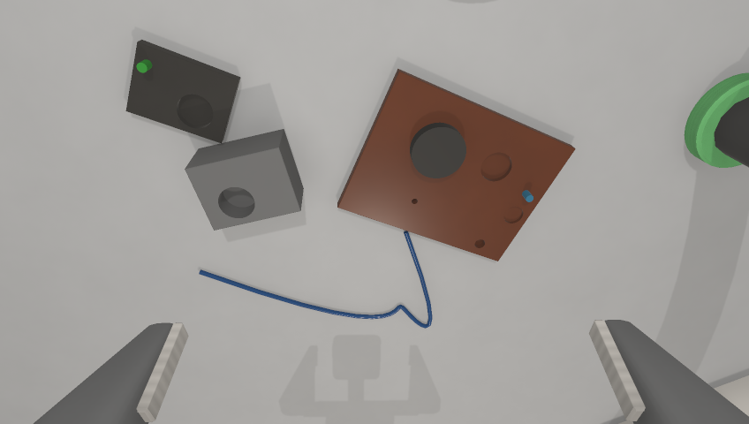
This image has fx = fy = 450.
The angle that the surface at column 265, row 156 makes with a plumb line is 89°.
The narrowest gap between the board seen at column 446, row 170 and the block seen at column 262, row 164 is 37 millimeters.
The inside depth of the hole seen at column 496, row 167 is 5 millimeters.
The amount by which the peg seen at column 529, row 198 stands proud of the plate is 11 millimeters.
